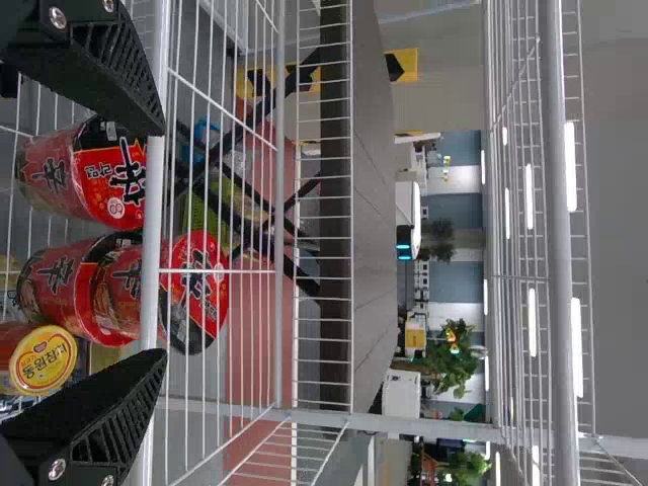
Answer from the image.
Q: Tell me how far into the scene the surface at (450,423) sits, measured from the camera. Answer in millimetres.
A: Around 466 millimetres.
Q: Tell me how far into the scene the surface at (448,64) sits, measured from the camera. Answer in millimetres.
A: Around 1506 millimetres.
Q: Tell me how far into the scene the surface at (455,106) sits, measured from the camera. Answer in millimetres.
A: Around 1881 millimetres.
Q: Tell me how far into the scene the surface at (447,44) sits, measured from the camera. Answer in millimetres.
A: Around 1500 millimetres.
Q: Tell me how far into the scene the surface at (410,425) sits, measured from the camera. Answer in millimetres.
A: Around 474 millimetres.
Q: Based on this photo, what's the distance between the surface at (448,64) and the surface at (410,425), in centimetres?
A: Just about 141.0 centimetres.
